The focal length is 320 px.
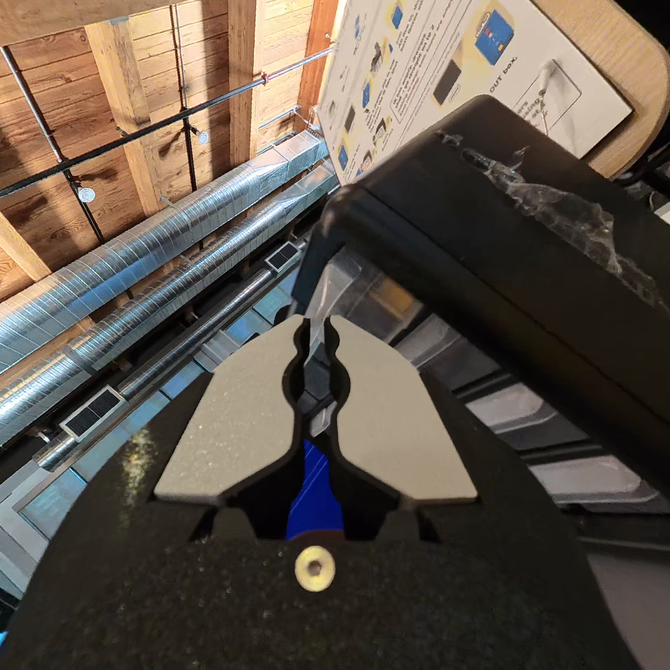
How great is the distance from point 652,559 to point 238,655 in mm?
208

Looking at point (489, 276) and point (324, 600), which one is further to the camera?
point (489, 276)

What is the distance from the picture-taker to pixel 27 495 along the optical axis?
146.92 inches

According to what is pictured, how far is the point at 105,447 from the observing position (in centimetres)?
433.0

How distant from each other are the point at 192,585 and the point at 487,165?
0.189 meters

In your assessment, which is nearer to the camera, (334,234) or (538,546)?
(538,546)

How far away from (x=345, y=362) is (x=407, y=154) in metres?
0.104

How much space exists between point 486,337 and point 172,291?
155.99 inches

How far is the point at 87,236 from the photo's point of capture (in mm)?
3056

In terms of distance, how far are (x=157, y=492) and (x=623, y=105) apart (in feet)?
1.058

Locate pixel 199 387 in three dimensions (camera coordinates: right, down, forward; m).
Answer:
(-0.038, 0.014, 0.087)

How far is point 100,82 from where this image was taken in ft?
7.604

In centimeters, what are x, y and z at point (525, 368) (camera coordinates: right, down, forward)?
(6.9, 1.3, 12.2)

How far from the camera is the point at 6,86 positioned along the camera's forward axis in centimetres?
192.1

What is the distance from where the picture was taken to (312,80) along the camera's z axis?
4.059m

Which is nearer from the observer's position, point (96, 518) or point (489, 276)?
point (96, 518)

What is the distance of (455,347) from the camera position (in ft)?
0.498

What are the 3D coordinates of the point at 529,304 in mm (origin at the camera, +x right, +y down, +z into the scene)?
(71, -11, 124)

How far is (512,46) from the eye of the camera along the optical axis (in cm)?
27.3

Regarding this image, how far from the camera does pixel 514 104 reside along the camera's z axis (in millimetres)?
281

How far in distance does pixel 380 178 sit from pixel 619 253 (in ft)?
0.400
